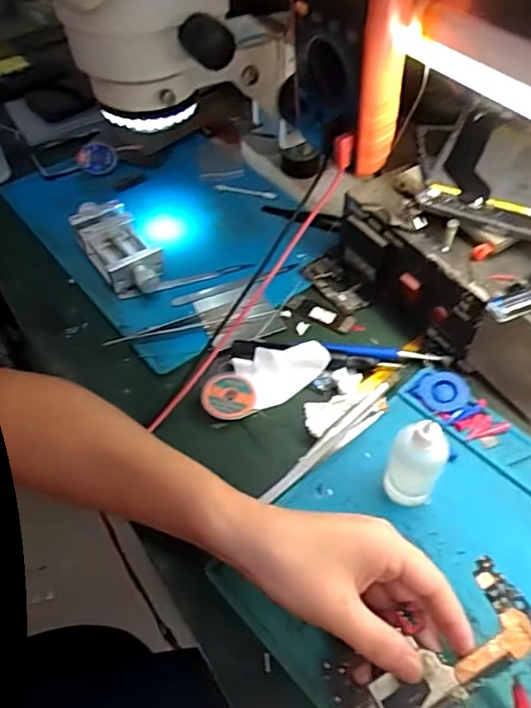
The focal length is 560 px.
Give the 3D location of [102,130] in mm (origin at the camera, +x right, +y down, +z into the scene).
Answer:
(-210, -288, 724)

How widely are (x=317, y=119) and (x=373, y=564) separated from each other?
13.03 inches

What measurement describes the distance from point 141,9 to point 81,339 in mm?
270

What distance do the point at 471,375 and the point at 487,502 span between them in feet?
0.37

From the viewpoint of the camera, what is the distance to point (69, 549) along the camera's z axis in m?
1.11

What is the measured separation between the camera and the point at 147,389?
48.0 cm

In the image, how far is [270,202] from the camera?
633mm

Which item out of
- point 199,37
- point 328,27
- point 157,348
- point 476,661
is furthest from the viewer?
point 157,348

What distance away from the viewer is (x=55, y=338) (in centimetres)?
51.8

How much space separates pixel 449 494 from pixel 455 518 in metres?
0.02

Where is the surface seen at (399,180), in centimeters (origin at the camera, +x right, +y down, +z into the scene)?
(11.6, -15.1, 49.0)

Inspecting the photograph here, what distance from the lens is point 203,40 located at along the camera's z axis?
423 mm

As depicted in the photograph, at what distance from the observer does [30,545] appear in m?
1.11

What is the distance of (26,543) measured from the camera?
111.4 centimetres

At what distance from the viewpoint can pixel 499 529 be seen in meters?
0.40

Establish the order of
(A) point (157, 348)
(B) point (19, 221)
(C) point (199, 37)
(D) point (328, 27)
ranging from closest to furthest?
(D) point (328, 27) → (C) point (199, 37) → (A) point (157, 348) → (B) point (19, 221)

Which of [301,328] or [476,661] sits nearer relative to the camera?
[476,661]

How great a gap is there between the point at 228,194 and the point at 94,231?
0.535ft

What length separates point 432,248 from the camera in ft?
1.50

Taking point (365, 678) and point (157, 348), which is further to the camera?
point (157, 348)

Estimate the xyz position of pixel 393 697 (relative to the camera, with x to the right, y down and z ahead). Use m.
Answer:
(0.071, 0.192, 0.314)

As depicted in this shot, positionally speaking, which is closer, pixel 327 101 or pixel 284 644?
pixel 284 644

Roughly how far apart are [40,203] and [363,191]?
0.37m
